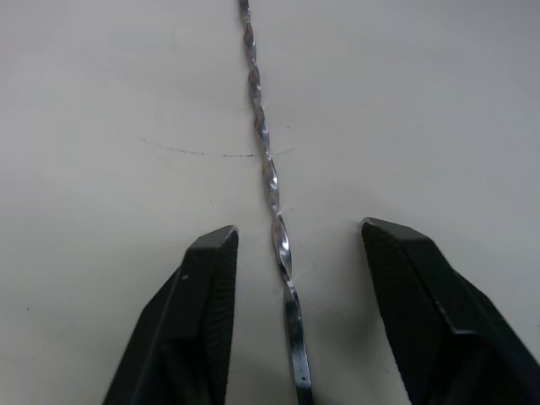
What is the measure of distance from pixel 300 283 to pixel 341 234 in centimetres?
2.0

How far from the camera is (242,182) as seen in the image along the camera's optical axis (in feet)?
0.37

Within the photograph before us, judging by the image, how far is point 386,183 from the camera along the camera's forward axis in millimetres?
108

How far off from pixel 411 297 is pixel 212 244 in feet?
0.14

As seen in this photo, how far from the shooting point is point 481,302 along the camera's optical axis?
6.1cm

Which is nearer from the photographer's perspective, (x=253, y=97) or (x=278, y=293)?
(x=278, y=293)

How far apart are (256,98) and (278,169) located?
1.25 inches

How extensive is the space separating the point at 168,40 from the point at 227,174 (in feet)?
0.23

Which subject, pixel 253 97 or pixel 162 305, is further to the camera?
pixel 253 97

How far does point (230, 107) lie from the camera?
12.5cm

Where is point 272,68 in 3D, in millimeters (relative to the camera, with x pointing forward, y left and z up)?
(131, -1, 53)

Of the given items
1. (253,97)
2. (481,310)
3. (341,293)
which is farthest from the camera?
(253,97)

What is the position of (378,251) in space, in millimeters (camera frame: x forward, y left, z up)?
(83, -27, -12)

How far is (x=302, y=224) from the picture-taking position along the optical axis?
10.5 cm

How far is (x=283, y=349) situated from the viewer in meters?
0.09

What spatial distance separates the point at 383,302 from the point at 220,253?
40mm

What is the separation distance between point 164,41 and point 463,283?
0.14m

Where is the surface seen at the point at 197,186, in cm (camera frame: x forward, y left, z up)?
(11.4, 2.4, 0.5)

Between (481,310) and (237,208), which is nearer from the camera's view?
(481,310)

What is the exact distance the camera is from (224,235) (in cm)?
8.3

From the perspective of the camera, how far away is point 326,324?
0.302 ft

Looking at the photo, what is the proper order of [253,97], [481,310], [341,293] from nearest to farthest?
[481,310], [341,293], [253,97]

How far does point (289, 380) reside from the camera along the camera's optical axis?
8.7 cm
